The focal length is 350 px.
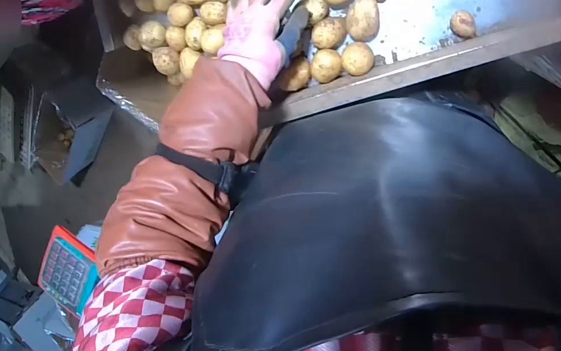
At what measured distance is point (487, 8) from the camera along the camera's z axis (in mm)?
396

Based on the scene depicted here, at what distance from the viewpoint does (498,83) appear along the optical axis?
3.693 ft

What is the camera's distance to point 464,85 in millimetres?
1207

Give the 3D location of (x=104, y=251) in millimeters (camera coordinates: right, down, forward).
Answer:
(-173, 79, 306)

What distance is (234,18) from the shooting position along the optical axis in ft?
1.309

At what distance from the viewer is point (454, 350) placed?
12.4 centimetres

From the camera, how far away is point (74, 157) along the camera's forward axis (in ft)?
5.301

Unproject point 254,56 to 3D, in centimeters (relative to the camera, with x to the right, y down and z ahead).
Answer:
(-3.3, -13.3, 38.5)

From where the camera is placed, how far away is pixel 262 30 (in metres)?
0.380

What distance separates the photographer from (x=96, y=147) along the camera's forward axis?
168.7cm

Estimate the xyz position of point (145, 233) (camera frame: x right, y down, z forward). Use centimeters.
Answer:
(-12.8, 5.8, 31.1)

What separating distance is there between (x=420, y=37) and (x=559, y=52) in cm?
59.7

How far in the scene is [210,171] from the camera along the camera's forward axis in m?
0.376
